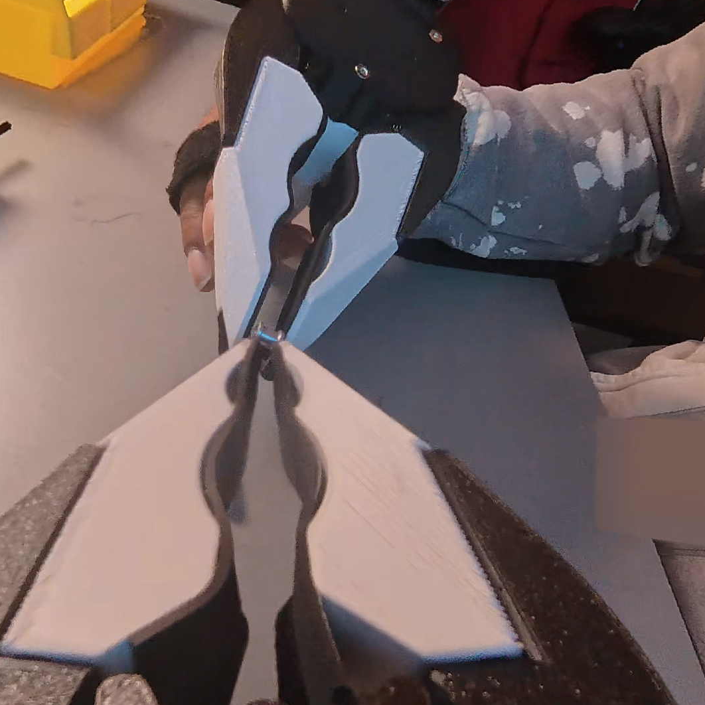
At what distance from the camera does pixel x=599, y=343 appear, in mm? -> 455 mm
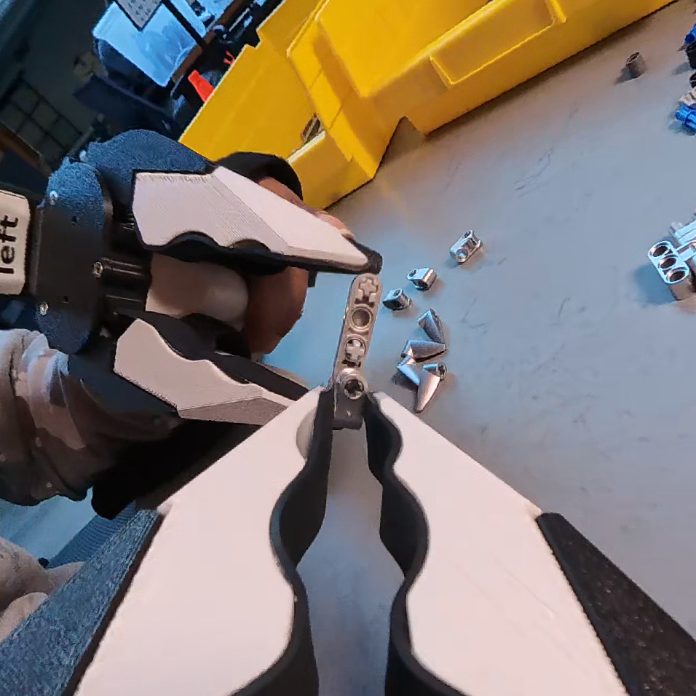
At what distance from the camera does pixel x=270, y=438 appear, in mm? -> 114 mm
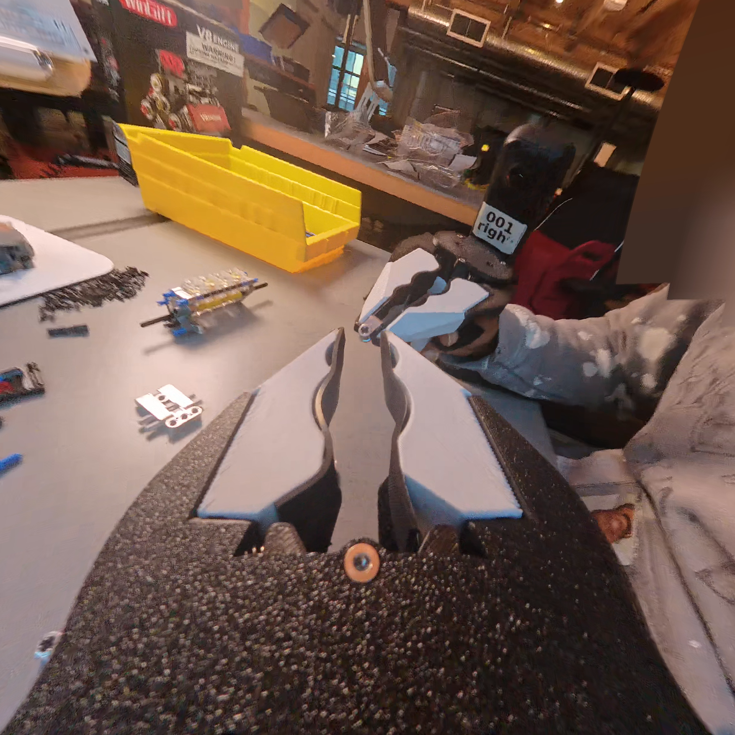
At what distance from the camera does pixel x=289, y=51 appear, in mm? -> 4177 mm
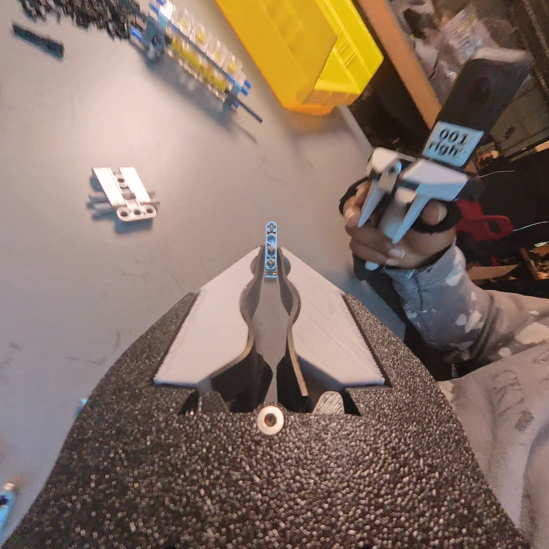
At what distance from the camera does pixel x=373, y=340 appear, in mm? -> 77 mm
